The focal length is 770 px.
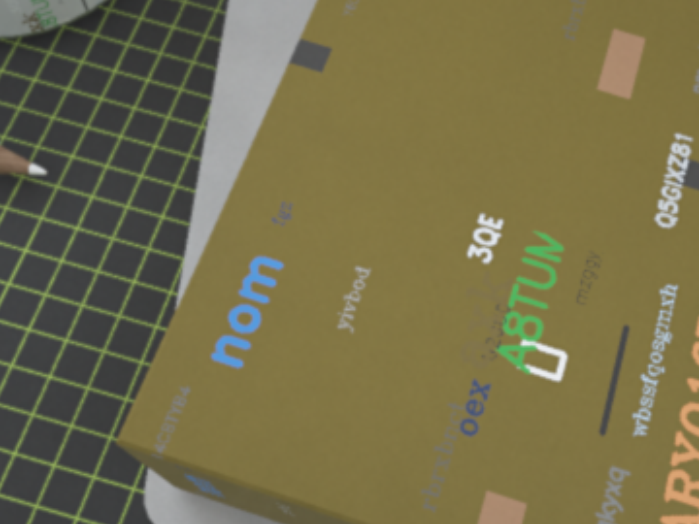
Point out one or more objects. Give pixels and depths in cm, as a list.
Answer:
- box (538, 243): 15.4 cm

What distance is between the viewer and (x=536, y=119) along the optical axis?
16.6cm

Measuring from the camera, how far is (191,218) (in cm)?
21.8

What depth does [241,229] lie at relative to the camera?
154mm

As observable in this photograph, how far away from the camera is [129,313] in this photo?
20.5cm

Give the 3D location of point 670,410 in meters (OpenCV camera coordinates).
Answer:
(0.060, 0.028, 0.139)

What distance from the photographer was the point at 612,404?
0.140 m

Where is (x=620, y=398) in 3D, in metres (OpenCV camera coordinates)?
(0.051, 0.026, 0.140)

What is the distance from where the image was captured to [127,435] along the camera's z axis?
0.446 ft

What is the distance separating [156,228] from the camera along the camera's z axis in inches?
8.50

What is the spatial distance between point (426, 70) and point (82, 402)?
11.7 centimetres

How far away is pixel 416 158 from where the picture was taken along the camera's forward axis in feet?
0.529
